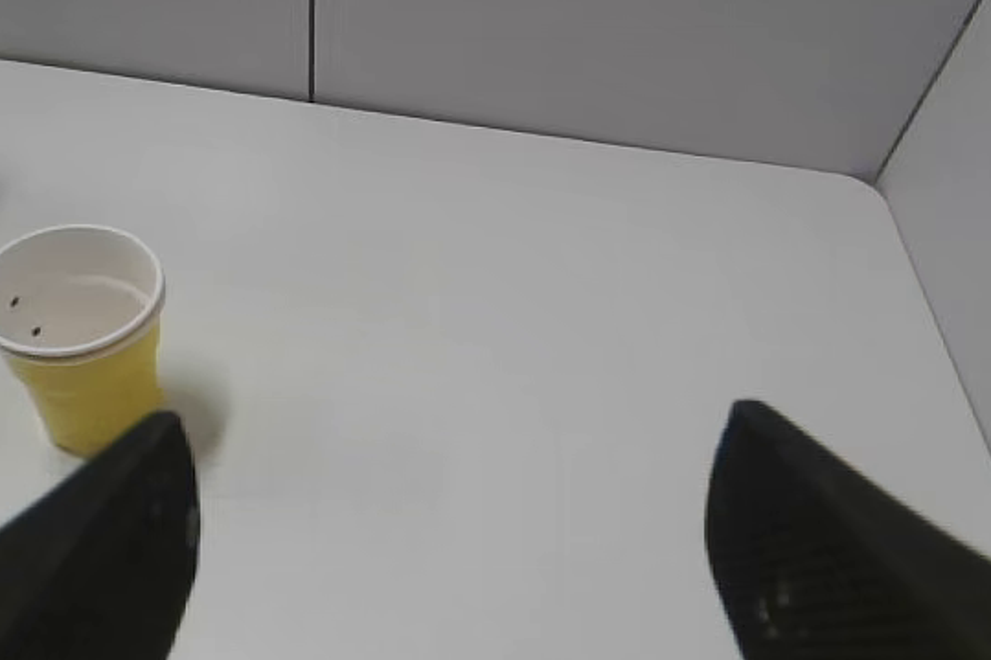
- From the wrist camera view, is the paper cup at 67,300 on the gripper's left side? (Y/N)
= Y
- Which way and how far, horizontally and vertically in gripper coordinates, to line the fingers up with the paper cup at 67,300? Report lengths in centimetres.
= 16.5 to the left, 9.1 down
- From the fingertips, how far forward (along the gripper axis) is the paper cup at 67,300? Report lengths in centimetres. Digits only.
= 26.1
